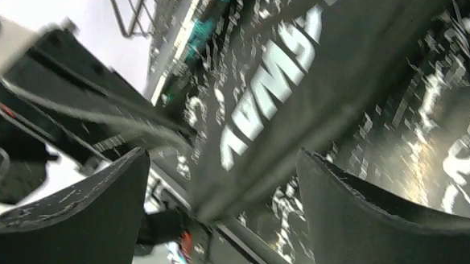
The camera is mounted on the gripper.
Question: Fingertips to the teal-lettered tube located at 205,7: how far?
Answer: 0.372 meters

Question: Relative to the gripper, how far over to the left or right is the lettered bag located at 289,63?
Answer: Right 0.069 meters

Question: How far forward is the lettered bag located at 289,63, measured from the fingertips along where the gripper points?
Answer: 0.182 meters

